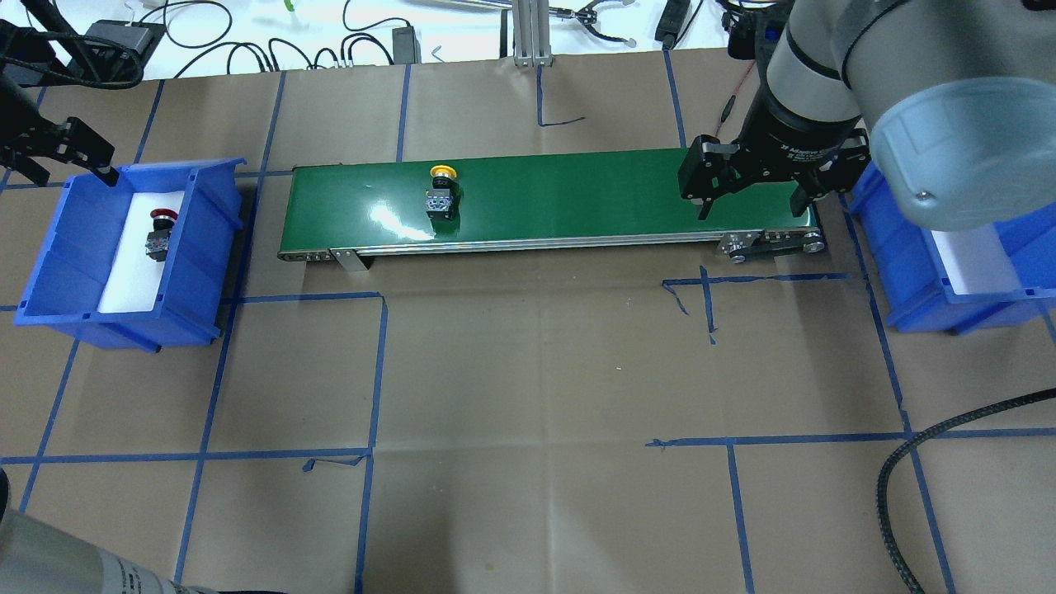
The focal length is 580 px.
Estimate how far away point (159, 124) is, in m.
1.073
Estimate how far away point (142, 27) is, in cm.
127.6
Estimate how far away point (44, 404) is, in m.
0.854
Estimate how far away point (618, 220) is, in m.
0.845
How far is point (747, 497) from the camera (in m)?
0.746
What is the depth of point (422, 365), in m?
0.843
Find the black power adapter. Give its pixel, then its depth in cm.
(407, 47), 120.4 cm
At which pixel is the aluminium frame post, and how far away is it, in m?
(532, 49), 1.038 m
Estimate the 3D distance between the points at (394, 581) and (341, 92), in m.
0.844
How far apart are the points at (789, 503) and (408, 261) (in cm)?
64.0
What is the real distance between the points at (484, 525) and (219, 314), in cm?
51.8
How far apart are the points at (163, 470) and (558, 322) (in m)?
0.591
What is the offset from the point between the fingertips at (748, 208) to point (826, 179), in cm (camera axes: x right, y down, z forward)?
5.1, -1.8, -5.0
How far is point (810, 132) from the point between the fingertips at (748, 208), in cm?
16.1
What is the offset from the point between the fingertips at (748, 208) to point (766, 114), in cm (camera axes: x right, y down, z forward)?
-4.4, -4.6, -15.0
